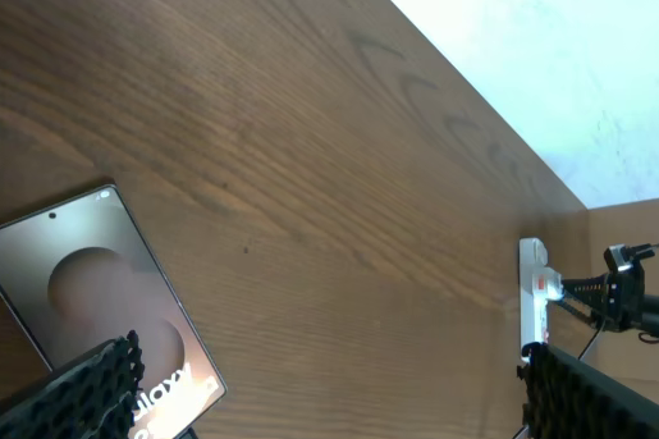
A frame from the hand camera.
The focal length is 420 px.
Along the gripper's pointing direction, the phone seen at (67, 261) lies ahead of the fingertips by 127 mm.
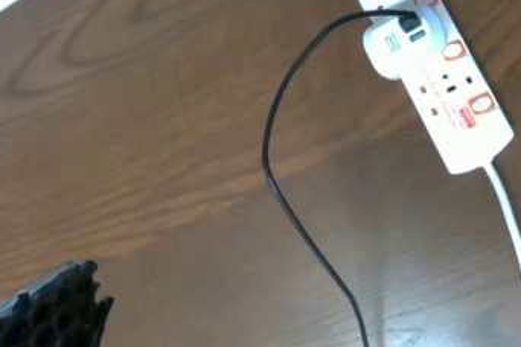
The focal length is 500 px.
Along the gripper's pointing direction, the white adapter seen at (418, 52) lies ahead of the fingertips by 333 mm.
